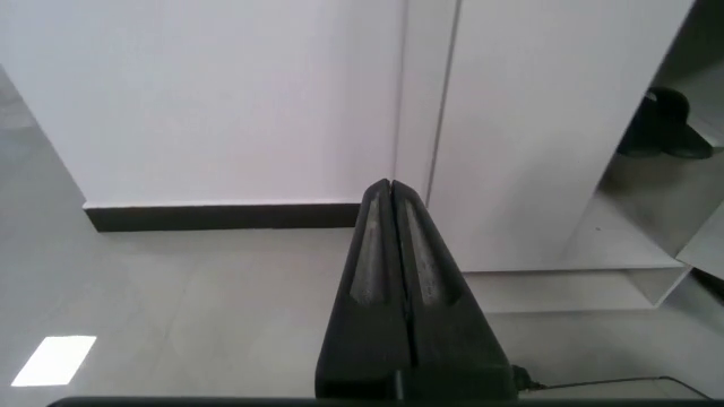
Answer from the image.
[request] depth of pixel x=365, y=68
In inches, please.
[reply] 18.9
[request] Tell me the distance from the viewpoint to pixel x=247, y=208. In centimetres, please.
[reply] 62.5
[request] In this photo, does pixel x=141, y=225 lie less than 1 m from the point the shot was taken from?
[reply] Yes.
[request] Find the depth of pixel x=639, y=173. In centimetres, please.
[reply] 58.2
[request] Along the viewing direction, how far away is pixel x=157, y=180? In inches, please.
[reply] 23.5
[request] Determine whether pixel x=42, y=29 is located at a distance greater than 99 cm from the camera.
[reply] No.
